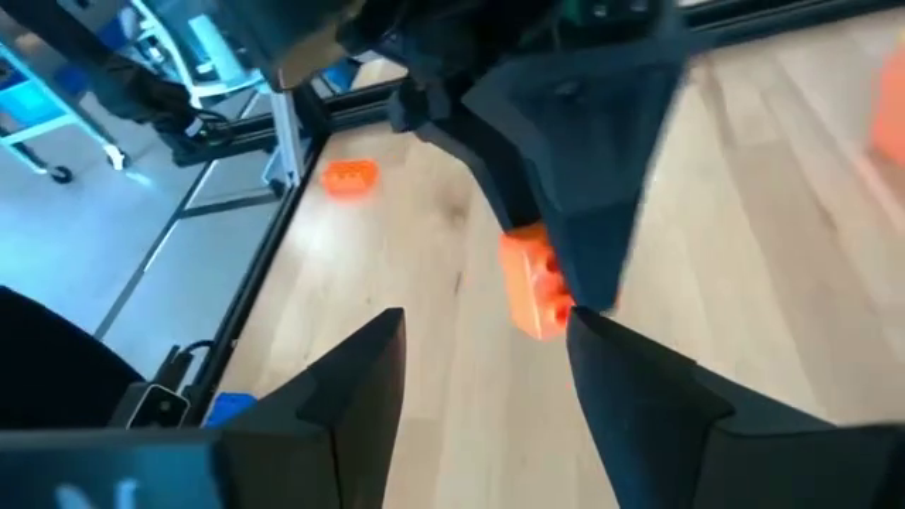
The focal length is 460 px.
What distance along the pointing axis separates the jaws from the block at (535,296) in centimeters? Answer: 4.1 cm.
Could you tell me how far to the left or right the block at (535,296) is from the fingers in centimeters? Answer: 1.7 cm right.
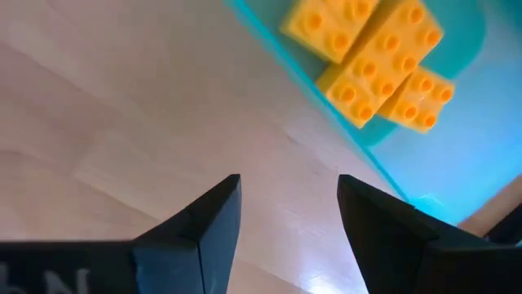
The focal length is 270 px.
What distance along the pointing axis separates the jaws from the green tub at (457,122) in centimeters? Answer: 9.3 cm.
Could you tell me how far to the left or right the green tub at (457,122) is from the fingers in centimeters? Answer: 13.6 cm right.
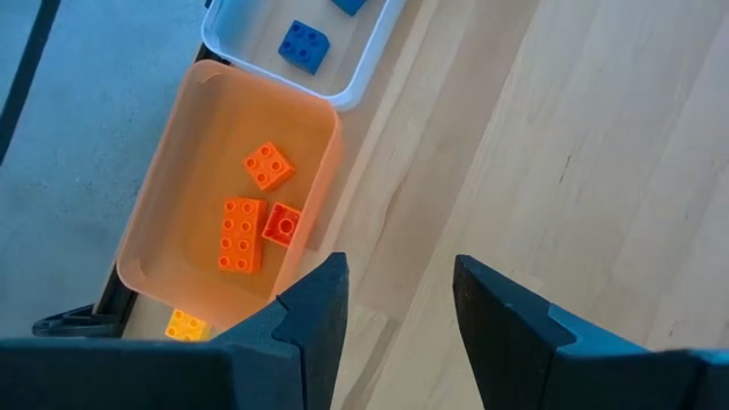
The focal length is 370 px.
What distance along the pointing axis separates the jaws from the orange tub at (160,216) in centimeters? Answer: 19.5 cm.
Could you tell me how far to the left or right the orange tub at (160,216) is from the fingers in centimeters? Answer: 18.8 cm left.
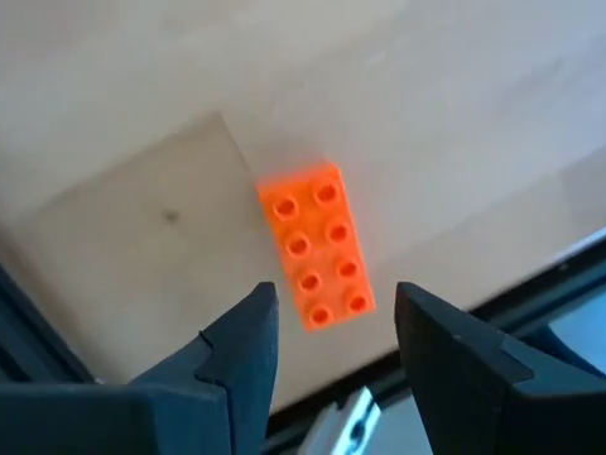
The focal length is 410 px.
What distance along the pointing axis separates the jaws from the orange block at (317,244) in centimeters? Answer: 6.1 cm.
